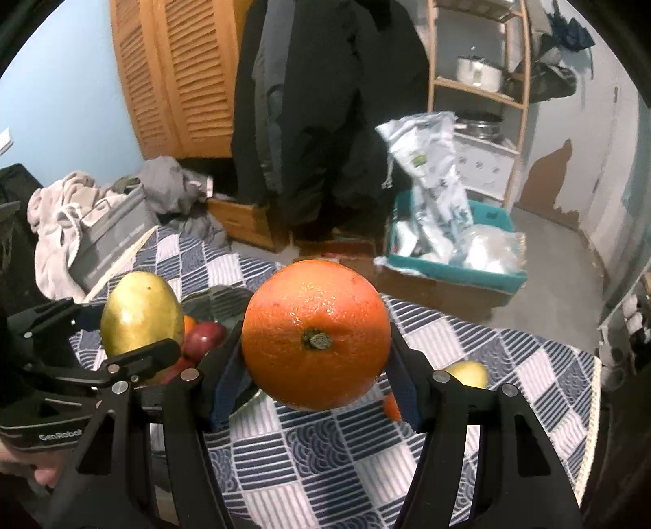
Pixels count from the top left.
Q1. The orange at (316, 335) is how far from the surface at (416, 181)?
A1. The straight-line distance between the surface at (416, 181) and the orange at (316, 335) is 19.8 in.

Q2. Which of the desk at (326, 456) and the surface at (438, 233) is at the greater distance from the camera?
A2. Checking the desk at (326, 456) against the surface at (438, 233), the farther from the camera turns out to be the surface at (438, 233).

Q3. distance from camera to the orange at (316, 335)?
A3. The z-distance from the camera to the orange at (316, 335) is 3.1 in.

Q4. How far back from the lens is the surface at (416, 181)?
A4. In this image, the depth of the surface at (416, 181) is roughly 19.2 in.

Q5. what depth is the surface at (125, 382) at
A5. The depth of the surface at (125, 382) is 2.4 in.

